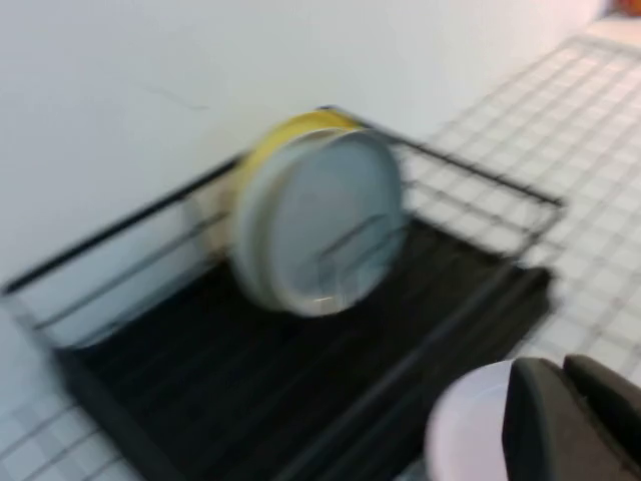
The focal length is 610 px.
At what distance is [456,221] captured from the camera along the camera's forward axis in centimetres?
71.8

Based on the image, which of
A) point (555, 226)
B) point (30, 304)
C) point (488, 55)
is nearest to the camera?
point (30, 304)

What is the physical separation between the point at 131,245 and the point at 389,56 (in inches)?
15.15

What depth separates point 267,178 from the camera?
1.666ft

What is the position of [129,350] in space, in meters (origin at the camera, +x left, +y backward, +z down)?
(0.189, -0.601, 0.102)

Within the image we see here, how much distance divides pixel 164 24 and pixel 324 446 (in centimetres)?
36.2

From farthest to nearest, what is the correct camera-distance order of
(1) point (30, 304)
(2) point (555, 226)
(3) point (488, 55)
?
(3) point (488, 55)
(2) point (555, 226)
(1) point (30, 304)

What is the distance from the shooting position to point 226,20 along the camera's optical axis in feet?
1.830

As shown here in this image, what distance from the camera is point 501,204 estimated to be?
73.5 centimetres

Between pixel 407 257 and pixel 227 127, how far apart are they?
0.785ft

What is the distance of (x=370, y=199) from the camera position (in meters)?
0.590

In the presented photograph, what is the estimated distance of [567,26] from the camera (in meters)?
1.047

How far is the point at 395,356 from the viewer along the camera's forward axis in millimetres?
570

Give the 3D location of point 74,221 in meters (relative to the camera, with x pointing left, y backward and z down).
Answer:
(0.210, -0.520, -0.020)

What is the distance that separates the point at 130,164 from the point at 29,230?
10.0 cm

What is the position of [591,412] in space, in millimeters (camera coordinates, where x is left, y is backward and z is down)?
(-40, -92, 25)

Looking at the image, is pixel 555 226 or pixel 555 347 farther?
pixel 555 226

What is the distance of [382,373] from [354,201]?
16.2 cm

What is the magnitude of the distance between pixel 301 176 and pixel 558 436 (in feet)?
1.447

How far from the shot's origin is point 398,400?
49.7 cm

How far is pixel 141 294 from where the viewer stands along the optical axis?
23.81 inches

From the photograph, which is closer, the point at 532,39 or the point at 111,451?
the point at 111,451

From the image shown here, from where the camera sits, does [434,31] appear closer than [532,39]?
Yes
